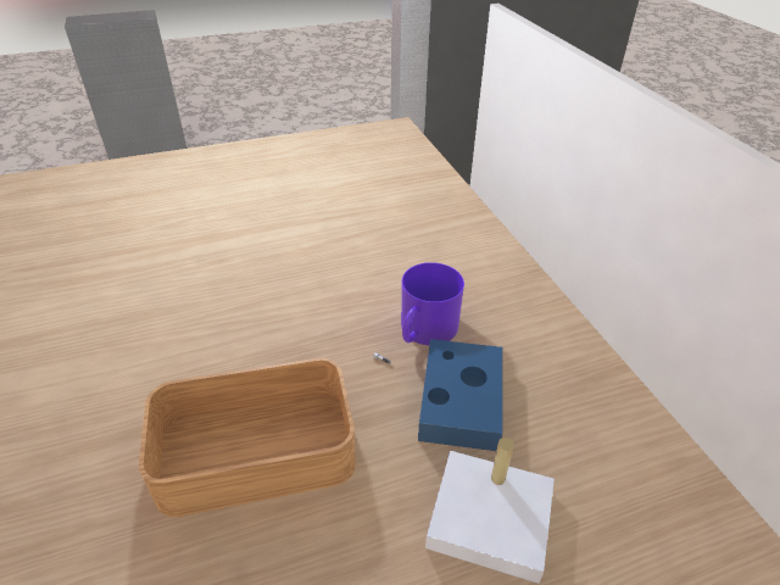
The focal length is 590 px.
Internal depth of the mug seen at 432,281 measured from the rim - 8.0 centimetres
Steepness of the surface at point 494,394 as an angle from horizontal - 0 deg
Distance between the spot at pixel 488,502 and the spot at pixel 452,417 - 10.8 centimetres
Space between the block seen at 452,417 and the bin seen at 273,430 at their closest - 7.8 centimetres
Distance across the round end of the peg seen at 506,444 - 1.6 centimetres
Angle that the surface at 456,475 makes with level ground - 0 deg
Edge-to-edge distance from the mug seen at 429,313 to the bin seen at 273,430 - 11.0 centimetres
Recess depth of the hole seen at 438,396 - 1.4 centimetres
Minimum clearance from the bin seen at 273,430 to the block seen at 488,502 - 10.1 centimetres
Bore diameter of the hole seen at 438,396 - 2.7 centimetres
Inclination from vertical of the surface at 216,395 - 0 deg
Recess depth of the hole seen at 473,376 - 1.6 centimetres
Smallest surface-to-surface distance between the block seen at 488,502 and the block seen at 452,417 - 2.5 centimetres
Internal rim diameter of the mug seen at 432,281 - 8.3 centimetres
